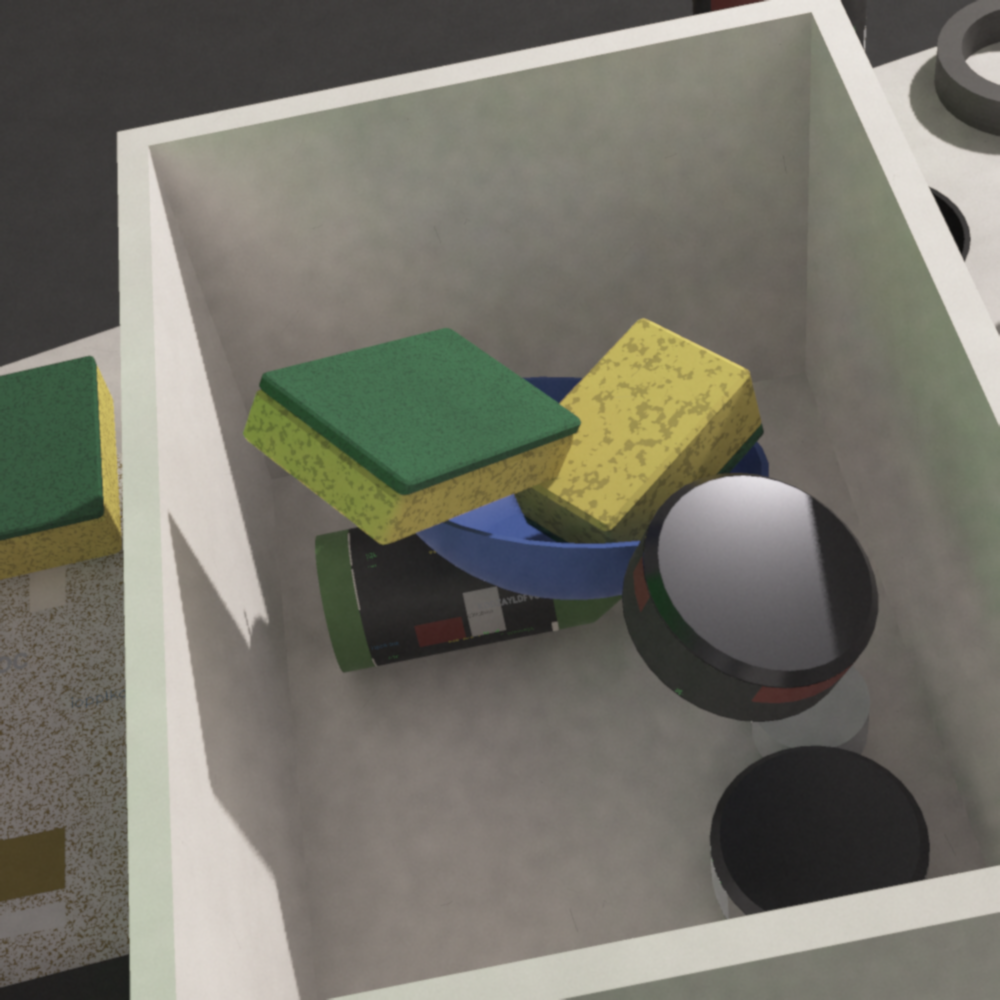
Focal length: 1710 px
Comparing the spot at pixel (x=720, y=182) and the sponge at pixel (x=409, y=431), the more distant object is the spot at pixel (x=720, y=182).
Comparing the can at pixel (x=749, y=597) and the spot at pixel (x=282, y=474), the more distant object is the spot at pixel (x=282, y=474).
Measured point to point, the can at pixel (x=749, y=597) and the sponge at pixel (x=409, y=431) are 0.13 m apart.
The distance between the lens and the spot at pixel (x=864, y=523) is 0.79 m.
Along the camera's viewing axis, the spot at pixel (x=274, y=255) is 0.75 m out.
